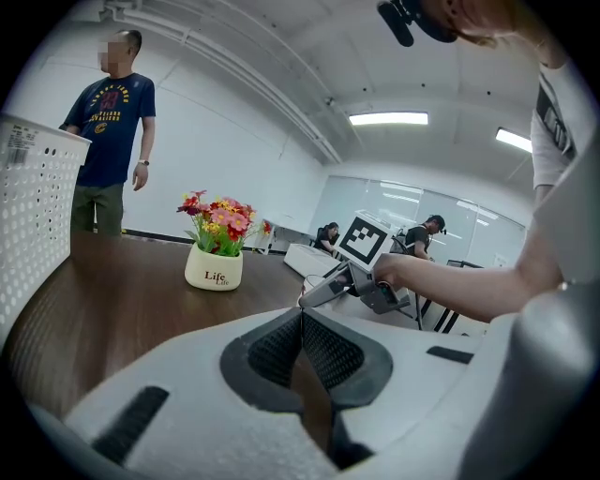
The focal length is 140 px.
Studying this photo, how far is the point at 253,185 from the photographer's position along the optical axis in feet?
8.18

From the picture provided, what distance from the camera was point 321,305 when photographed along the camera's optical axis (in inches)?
8.55

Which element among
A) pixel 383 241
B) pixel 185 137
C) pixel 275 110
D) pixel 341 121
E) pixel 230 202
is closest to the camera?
pixel 383 241

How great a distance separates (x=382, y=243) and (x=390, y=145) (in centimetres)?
363.1

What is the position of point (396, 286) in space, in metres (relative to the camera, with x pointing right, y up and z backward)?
(0.159, -0.079, -0.199)

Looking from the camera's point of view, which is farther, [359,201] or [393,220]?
[359,201]

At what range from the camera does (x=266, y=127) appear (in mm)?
2246

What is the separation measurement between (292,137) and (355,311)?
11.006 feet

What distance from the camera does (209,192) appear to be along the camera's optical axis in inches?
79.25

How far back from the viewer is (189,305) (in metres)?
0.19

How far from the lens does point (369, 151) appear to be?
9.138ft

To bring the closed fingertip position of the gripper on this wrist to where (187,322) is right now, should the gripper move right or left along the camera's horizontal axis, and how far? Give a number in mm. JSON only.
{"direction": "left", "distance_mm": 174}

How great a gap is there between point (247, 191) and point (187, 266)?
250.2cm

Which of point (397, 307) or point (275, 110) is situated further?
point (275, 110)

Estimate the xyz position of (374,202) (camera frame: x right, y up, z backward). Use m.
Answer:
(1.531, 0.728, -2.635)

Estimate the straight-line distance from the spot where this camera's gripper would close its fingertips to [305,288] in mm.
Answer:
157

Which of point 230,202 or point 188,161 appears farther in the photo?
point 188,161

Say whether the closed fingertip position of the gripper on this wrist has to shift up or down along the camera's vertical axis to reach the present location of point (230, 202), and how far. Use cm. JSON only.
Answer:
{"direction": "up", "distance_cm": 13.0}

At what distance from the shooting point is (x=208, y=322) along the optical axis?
0.18 meters

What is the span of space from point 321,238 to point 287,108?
2.45m

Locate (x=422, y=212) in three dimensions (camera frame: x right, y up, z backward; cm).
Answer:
(219.5, 47.0, -203.2)

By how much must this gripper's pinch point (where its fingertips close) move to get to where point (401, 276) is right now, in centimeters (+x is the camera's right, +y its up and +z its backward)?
(15.0, -0.5, -7.7)

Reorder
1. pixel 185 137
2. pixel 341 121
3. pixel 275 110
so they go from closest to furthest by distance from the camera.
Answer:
pixel 185 137 → pixel 275 110 → pixel 341 121

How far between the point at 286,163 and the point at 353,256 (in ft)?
10.14

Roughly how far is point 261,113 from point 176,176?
72.63 inches

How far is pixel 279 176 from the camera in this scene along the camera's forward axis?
9.174 ft

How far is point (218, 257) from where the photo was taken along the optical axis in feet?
0.82
